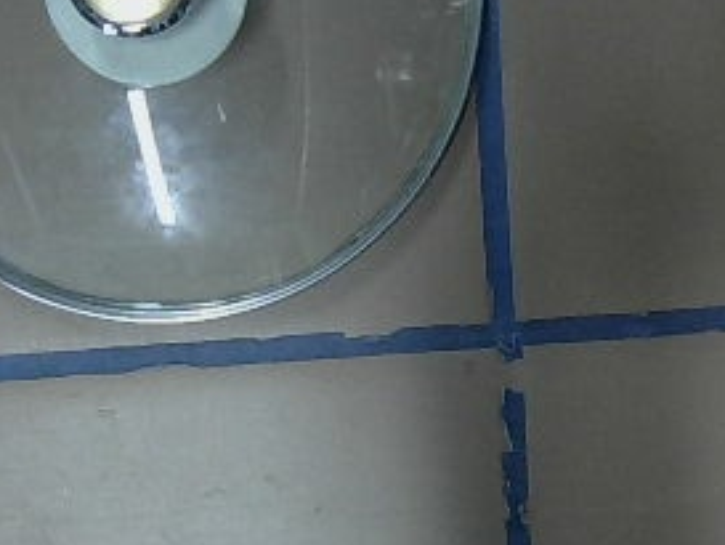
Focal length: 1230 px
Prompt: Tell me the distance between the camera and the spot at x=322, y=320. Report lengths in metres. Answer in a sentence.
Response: It's roughly 0.472m from the lens.

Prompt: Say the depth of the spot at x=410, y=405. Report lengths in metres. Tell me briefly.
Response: 0.474m.

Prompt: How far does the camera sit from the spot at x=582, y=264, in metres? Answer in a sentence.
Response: The depth is 0.471m.

